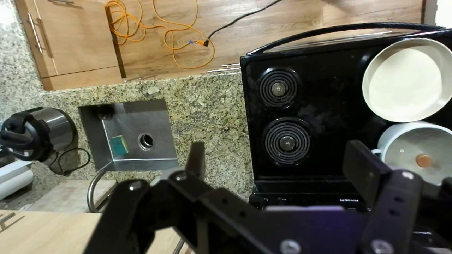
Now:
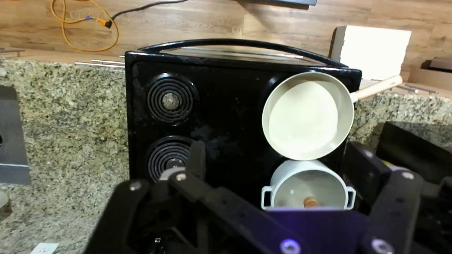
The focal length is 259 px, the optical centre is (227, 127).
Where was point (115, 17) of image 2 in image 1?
[210, 36]
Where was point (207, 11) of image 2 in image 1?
[286, 12]
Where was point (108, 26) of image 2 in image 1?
[206, 44]
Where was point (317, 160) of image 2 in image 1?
[425, 119]
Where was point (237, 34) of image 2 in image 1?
[318, 25]
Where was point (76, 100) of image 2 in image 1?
[206, 101]
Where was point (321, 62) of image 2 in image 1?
[414, 30]
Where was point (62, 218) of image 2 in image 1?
hidden
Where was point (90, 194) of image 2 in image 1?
[220, 174]
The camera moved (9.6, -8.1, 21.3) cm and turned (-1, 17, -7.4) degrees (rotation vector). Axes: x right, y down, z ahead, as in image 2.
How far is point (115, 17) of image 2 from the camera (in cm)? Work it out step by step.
In image 1: (210, 36)
Lens distortion: small
Without the rotation = (210, 36) rotated by (1, -17, 7.4) degrees = (142, 19)
Shift in x = 142 - 115 = 27 px
Pixels from centre = 142 - 227 = -85 px
Depth = (focal length * move right - pixels from centre * move ahead) / shift = (259 * 9.6 - (-85) * 21.3) / 27 = (2486.4 - (-1810.5)) / 27 = 4296.9 / 27 = 159.1 cm
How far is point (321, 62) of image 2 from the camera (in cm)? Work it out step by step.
In image 1: (414, 30)
Lens distortion: small
Without the rotation = (414, 30) rotated by (1, -17, 7.4) degrees = (325, 57)
Shift in y = 57 - 62 = -5 px, too small to triangulate
Depth: about 89.9 cm
